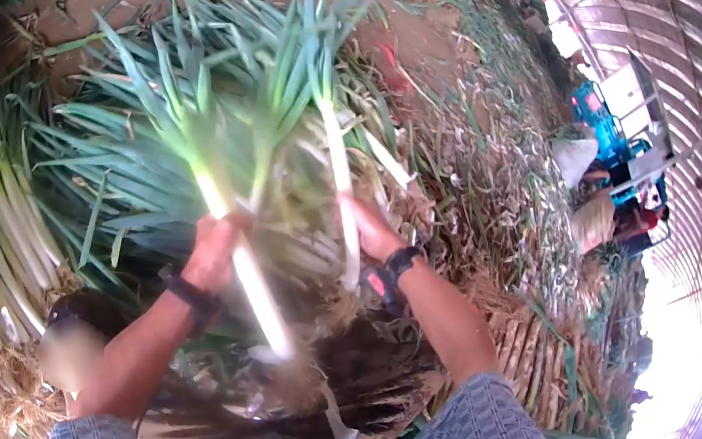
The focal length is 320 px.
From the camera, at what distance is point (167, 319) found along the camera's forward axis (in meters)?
0.300

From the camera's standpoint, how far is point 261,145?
701mm

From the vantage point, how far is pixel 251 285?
0.374 metres

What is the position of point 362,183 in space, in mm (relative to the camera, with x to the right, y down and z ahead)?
(31, -90, 807)

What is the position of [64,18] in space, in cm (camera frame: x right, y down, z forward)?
(-93.2, -66.9, 56.9)

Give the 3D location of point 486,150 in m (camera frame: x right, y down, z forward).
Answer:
(0.820, -0.373, 1.742)

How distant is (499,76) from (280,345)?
2743 mm

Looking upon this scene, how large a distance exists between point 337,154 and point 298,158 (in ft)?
0.566

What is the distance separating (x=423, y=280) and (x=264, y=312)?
0.236 meters

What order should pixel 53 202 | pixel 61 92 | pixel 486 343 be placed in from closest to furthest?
pixel 486 343 < pixel 53 202 < pixel 61 92

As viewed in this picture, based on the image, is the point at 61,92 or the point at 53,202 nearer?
the point at 53,202

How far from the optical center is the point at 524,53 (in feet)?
10.682

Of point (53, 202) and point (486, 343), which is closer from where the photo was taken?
point (486, 343)

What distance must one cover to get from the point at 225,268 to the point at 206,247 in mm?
39

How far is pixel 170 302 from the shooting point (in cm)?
31.9

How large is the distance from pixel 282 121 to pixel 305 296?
17.29 inches

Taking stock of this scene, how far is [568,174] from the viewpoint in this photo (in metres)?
2.709

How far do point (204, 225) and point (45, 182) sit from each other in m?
0.554

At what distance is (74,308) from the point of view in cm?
25.2

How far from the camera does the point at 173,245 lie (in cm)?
64.5

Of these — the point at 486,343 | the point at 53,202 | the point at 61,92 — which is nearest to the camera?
the point at 486,343

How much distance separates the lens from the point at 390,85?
4.364 feet
